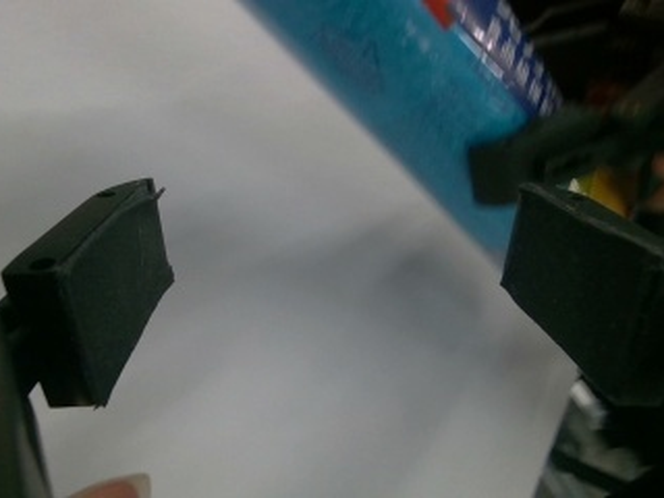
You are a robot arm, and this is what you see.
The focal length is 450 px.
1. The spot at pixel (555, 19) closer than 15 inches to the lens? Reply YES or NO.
YES
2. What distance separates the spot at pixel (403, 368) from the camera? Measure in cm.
Its depth is about 24.3 centimetres.
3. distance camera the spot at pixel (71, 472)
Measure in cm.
It's 12.8 centimetres away.
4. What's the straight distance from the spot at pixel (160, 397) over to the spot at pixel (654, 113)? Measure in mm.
184 millimetres
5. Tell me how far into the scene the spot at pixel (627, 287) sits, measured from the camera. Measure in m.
It's 0.075 metres away.
